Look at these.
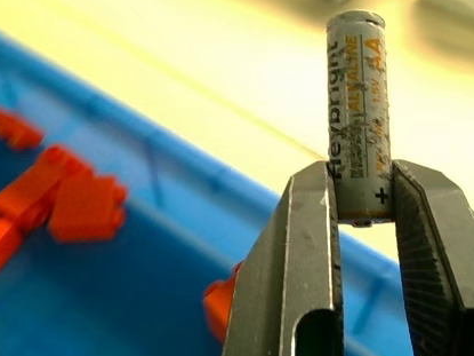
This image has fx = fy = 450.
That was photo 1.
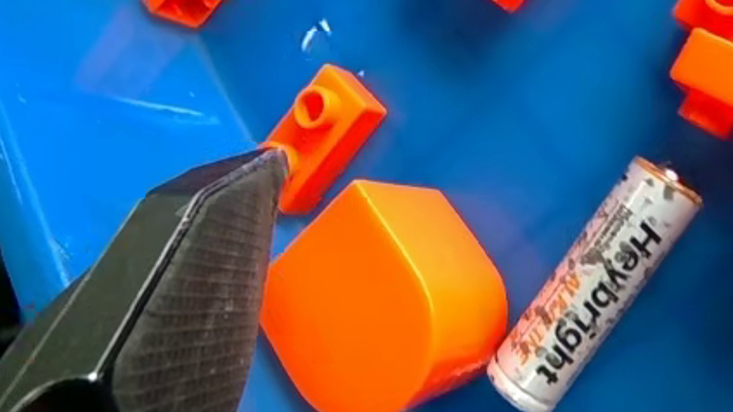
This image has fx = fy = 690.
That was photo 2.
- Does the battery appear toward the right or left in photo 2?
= right
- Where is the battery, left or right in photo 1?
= right
